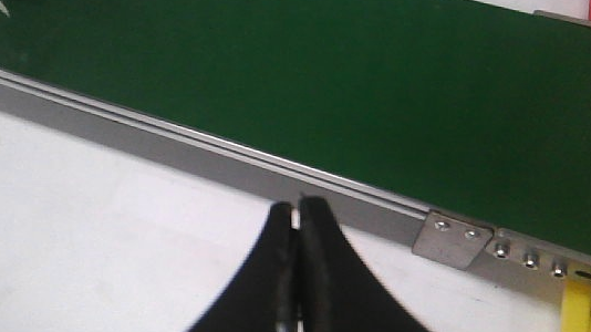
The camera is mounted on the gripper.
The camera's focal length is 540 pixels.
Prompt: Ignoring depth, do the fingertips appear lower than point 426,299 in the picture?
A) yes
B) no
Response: B)

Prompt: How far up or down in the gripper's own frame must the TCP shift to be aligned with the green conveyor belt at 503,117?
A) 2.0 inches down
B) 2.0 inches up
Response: A)

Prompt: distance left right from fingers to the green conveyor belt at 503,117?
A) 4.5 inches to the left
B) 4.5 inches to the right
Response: B)

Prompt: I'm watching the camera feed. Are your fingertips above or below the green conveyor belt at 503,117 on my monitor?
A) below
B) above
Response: A)

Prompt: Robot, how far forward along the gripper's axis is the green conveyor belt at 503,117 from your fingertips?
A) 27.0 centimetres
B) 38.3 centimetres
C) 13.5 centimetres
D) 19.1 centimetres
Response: D)

